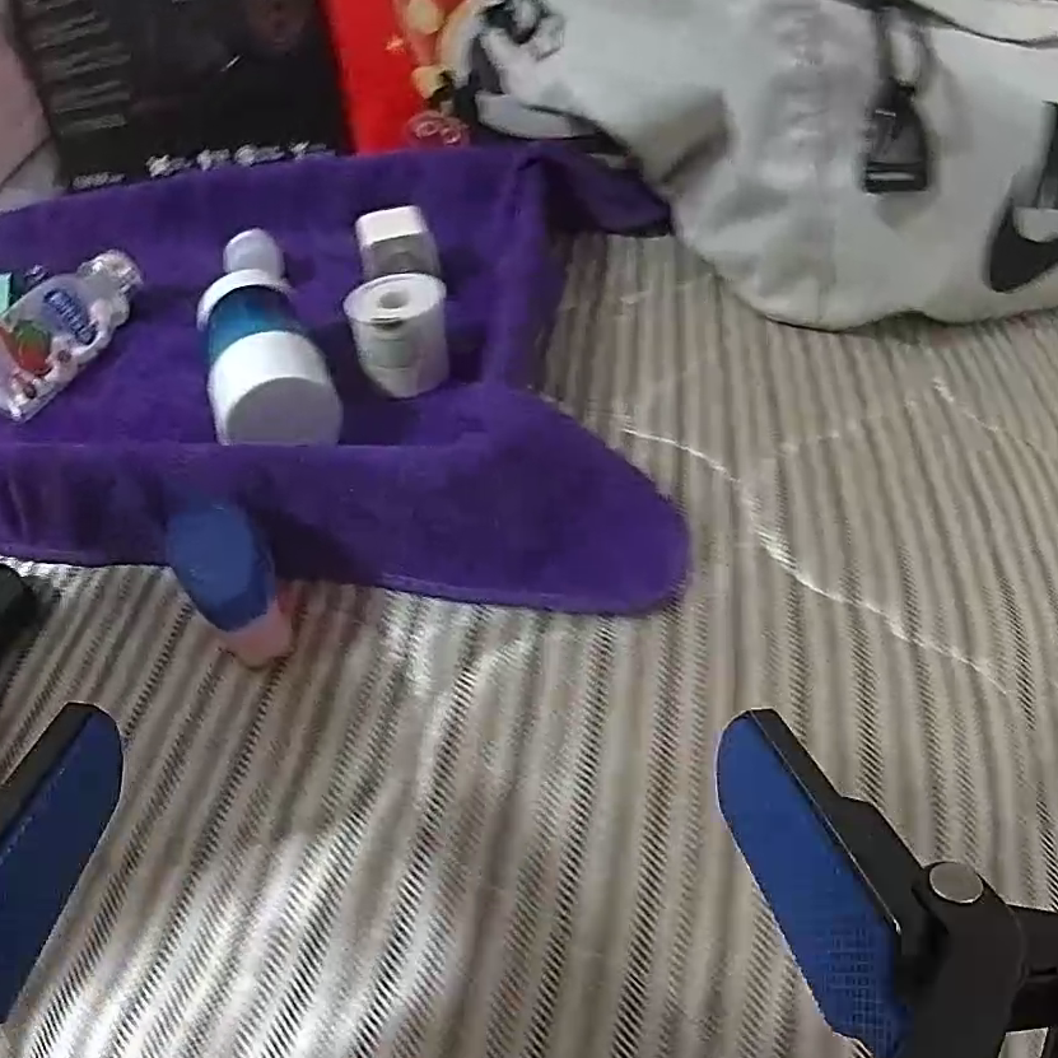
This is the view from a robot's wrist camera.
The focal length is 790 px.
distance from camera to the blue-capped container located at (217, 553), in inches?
6.9 inches from the camera.
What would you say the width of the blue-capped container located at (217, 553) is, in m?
Something like 0.020 meters.
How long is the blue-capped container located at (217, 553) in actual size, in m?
around 0.043 meters
